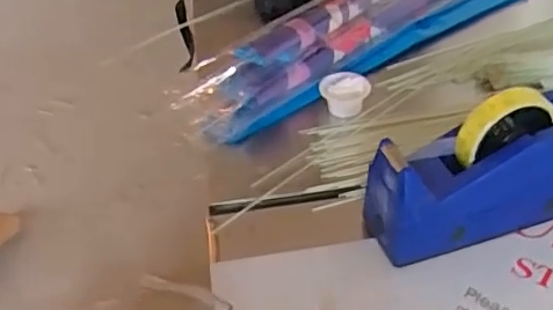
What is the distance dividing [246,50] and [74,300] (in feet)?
1.572

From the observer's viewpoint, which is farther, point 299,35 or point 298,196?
point 299,35

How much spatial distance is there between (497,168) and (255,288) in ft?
0.716

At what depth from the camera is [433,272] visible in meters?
0.534

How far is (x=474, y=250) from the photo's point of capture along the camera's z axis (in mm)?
548

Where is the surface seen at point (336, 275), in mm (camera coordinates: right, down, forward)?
(50, 100, 536)

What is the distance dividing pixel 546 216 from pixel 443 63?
265 mm

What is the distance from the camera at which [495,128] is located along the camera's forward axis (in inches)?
20.55

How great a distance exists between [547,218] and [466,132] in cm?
12.1

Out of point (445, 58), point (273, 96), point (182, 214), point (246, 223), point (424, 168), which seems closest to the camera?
point (424, 168)

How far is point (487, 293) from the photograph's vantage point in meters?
0.514

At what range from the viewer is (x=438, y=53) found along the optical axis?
78.7cm

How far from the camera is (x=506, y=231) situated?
21.74 inches

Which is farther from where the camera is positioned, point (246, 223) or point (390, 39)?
point (390, 39)

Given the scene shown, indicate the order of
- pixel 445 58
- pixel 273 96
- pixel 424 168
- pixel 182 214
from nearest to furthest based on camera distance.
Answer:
1. pixel 424 168
2. pixel 273 96
3. pixel 445 58
4. pixel 182 214

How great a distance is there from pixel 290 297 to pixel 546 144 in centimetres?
23.9

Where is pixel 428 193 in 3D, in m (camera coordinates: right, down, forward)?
(0.121, 0.031, 0.511)

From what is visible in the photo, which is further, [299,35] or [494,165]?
[299,35]

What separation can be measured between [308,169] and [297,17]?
0.680ft

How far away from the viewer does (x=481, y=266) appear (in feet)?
1.750

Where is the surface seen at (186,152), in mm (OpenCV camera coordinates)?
(-174, -6, 1263)

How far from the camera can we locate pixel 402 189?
1.633ft

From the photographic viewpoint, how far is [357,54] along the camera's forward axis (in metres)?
0.762
